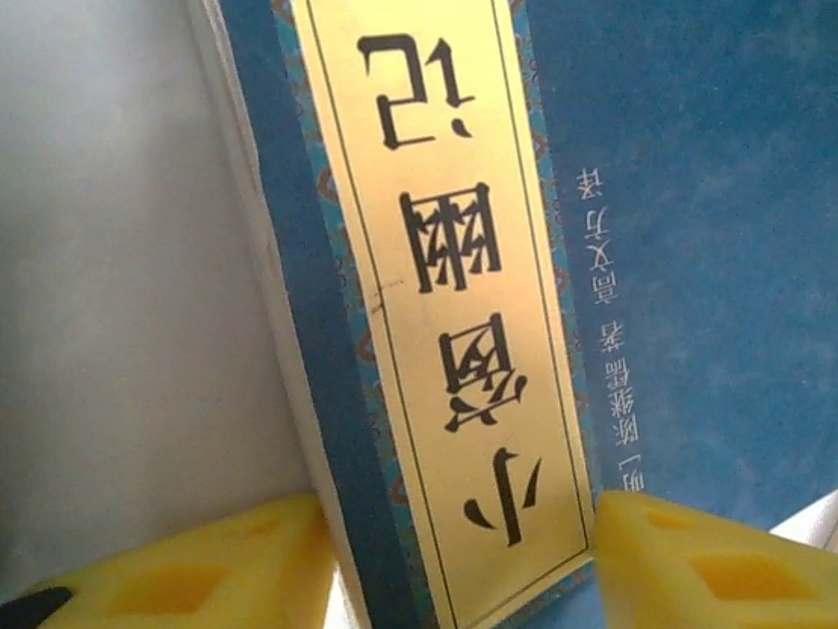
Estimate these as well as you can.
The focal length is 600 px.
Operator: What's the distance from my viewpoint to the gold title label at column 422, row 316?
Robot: It's about 7.6 cm away.
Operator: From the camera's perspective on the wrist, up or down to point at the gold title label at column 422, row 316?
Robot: Direction: up.
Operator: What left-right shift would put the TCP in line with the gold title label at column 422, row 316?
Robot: Around 0.5 cm left.
